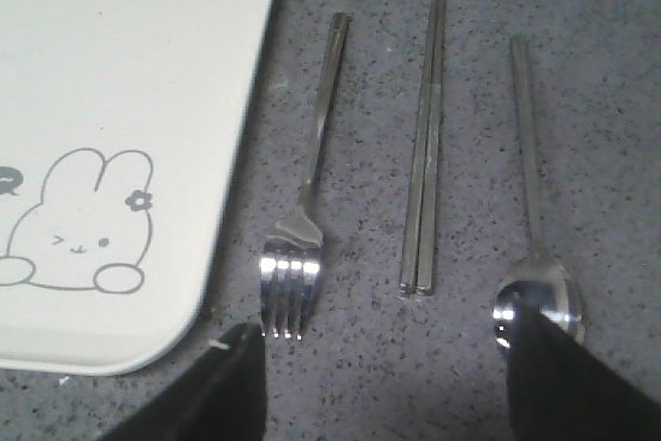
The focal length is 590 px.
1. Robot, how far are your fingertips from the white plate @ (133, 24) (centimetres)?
The white plate is located 28.3 cm from the end effector's fingertips.
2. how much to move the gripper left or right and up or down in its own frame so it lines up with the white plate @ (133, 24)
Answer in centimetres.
To center the white plate @ (133, 24) on the tool axis, the gripper moves 14.0 cm to the left and 4.6 cm up.
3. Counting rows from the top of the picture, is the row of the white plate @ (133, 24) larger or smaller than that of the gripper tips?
The row number is smaller for the white plate @ (133, 24).
